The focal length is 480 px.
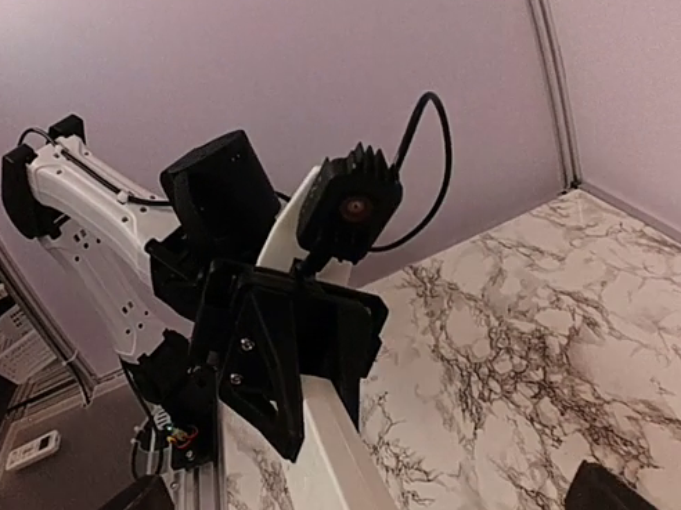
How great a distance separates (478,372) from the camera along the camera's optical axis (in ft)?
1.77

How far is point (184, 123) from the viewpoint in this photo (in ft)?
2.25

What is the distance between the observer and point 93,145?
2.181 feet

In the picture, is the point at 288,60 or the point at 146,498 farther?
the point at 288,60

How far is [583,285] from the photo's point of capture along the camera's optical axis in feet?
1.94

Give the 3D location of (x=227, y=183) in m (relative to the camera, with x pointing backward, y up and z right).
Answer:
(-0.282, 0.043, -0.068)

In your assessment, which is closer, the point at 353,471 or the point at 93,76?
the point at 353,471

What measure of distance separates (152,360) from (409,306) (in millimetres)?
371

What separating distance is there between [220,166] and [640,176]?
2.280ft

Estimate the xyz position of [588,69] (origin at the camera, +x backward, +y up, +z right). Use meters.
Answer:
(-0.690, 0.316, 0.416)

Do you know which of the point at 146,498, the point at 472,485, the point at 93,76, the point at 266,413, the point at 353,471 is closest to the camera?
the point at 146,498

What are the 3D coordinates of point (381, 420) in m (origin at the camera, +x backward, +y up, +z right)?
(-0.532, -0.193, 0.047)

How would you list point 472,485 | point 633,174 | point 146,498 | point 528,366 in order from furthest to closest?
point 633,174, point 528,366, point 472,485, point 146,498

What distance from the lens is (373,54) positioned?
70.8 cm

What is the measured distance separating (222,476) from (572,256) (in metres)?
0.57

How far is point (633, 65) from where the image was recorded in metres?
0.58

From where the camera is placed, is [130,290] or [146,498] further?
[130,290]

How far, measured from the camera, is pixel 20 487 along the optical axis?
0.63 m

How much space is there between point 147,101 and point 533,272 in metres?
0.63

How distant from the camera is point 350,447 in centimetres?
16.6

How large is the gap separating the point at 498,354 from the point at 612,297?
0.17 meters

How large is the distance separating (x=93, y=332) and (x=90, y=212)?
0.51 metres

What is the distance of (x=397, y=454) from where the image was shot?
0.48 m
